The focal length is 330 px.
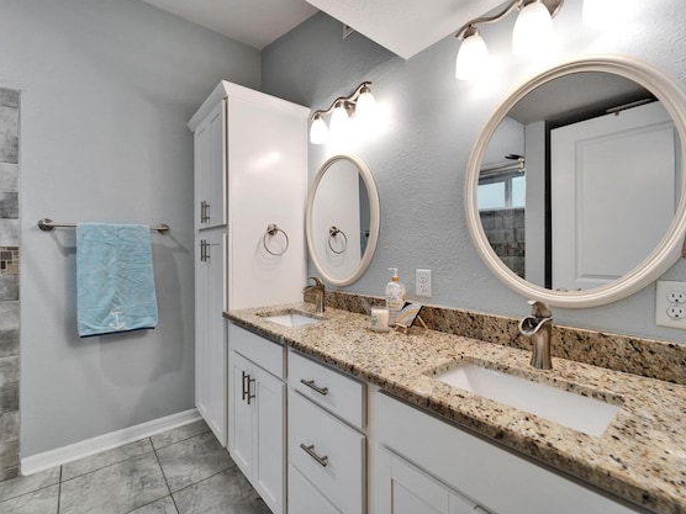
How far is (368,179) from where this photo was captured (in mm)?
1737

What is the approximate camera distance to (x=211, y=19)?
2251 mm

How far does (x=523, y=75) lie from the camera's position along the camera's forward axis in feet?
3.94

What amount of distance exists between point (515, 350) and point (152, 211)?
85.9 inches

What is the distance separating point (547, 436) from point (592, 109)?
986mm

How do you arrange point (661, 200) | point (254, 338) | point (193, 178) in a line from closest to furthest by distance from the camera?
point (661, 200)
point (254, 338)
point (193, 178)

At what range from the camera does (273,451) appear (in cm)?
140

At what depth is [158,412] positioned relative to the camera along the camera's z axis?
2186mm

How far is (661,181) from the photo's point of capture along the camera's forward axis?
0.95m

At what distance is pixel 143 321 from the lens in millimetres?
1999

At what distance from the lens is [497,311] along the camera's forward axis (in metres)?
1.28

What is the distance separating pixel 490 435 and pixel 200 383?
6.71ft

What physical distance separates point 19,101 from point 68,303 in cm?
113

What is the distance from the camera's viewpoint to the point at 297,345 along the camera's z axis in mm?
1219

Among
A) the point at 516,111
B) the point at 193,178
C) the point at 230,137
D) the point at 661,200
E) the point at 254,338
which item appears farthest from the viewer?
the point at 193,178

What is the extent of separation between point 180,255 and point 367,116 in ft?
5.05

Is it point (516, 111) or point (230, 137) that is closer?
point (516, 111)

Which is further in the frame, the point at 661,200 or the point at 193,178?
the point at 193,178

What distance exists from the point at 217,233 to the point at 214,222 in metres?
0.08

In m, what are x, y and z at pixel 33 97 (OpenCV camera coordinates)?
(-1.69, -0.87, 1.76)

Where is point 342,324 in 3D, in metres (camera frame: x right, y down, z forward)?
(-0.01, 0.31, 1.54)

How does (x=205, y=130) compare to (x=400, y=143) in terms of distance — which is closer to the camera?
(x=400, y=143)

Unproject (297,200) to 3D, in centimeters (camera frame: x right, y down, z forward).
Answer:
(-29, -36, 210)
